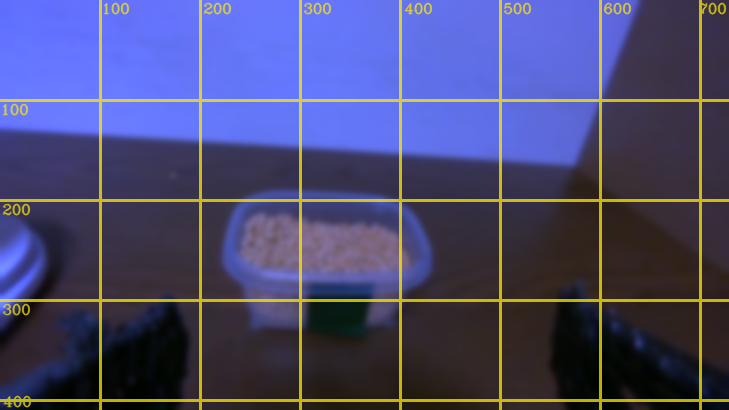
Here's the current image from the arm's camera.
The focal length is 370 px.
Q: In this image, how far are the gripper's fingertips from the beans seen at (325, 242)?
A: around 9 inches
